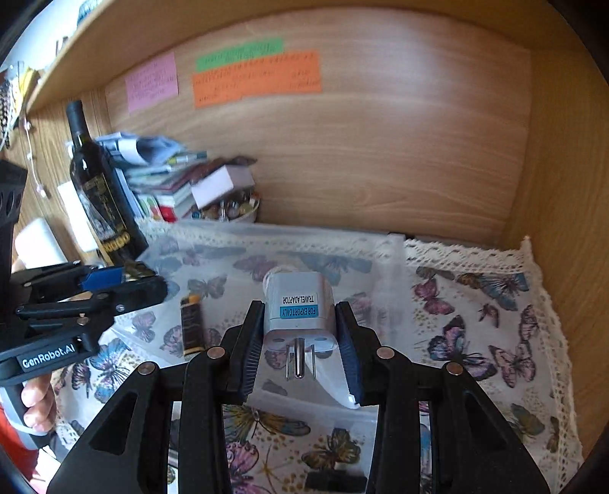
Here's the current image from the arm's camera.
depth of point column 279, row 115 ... 29 cm
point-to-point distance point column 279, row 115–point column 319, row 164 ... 9 cm
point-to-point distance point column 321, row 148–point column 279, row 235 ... 14 cm
